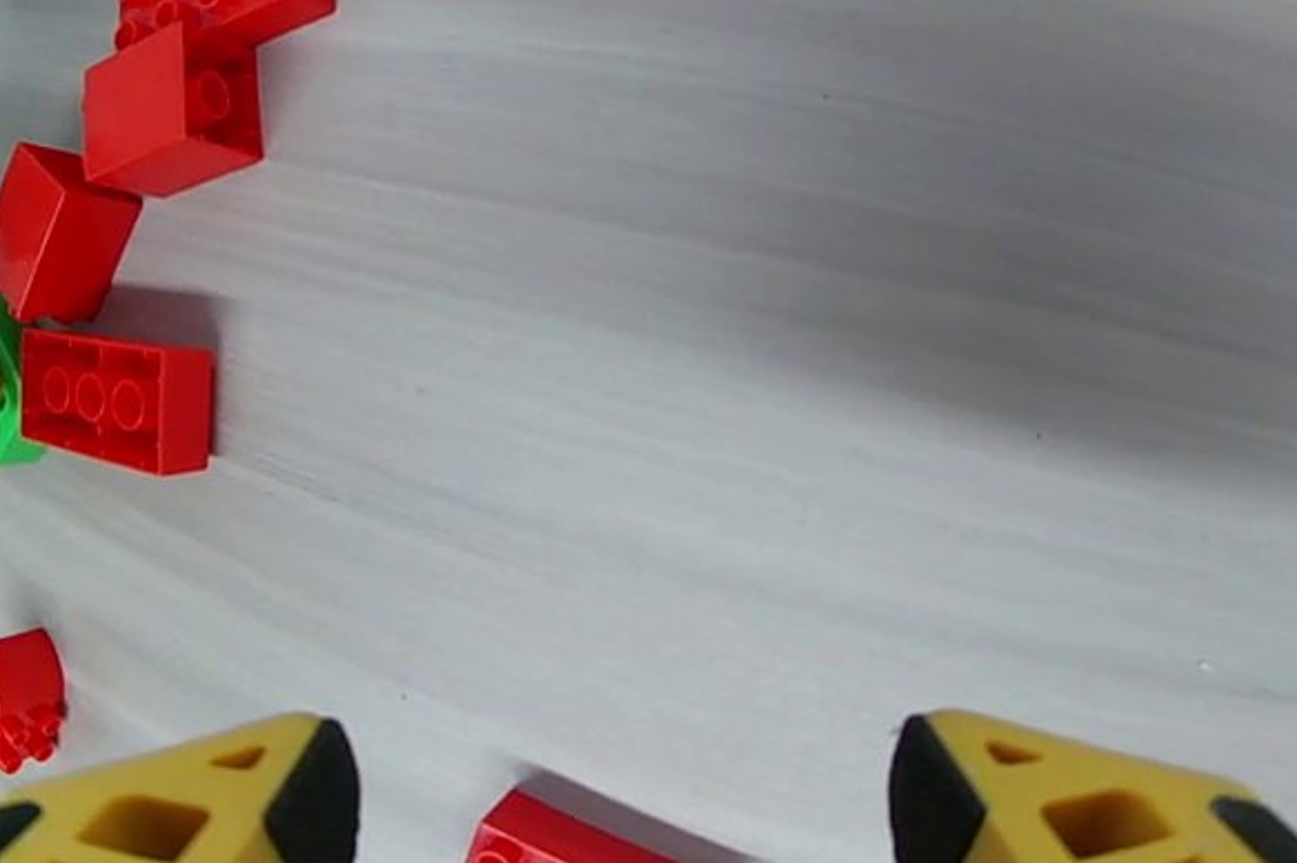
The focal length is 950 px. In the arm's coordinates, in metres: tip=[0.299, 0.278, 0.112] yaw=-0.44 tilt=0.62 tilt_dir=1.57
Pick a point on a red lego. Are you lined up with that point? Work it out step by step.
Red lego: at (54, 234)
Where the gripper would land, going straight down: (795, 579)
Gap right in the image ≈ -0.184 m
Gap up in the image ≈ 0.078 m
Image right, in the arm's axes = (cos(yaw), sin(yaw)) = (cos(-0.44), sin(-0.44)) = (0.905, -0.426)
Image up, in the arm's axes = (-sin(yaw), cos(yaw)) = (0.426, 0.905)
Move = gap right · image right + gap up · image up = -0.184 · (0.905, -0.426) + 0.078 · (0.426, 0.905) = (-0.133, 0.149) m
Goal = tip + move = (0.299, 0.278) + (-0.133, 0.149) = (0.166, 0.427) m
Length of the move = √((-0.133)² + 0.149²) = 0.200 m
Lined up (within 0.02 m)? 0.200 ≥ 0.02, so no
